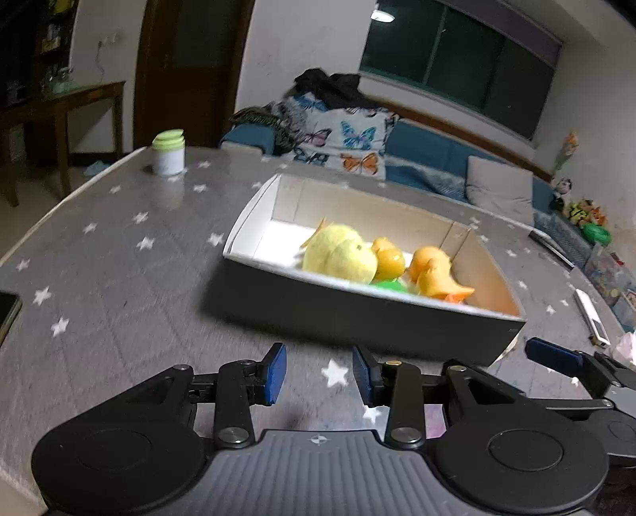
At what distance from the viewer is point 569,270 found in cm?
57.3

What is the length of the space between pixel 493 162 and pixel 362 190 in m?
1.793

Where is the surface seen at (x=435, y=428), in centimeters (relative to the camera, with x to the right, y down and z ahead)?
(9.3, 12.0, 20.4)

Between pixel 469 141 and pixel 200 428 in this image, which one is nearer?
pixel 200 428

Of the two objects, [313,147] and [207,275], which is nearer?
[207,275]

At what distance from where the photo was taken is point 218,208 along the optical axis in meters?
0.405

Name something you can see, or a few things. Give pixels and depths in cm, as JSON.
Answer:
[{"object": "starry tabletop", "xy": [119, 278], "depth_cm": 26.1}]

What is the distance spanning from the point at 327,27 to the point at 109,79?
1.712 m

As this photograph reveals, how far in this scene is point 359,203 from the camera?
0.369 metres

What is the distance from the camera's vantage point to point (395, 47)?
6.377 feet

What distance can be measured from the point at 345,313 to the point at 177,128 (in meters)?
2.429

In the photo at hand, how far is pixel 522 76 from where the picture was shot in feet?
6.238

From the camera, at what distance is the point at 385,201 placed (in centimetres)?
36.7

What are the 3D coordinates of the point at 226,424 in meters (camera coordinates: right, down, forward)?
(-0.023, 0.036, 0.065)

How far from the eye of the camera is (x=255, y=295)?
0.751 feet

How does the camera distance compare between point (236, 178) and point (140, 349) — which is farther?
point (236, 178)

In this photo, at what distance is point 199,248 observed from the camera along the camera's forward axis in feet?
1.070

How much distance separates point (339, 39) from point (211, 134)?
120.5cm
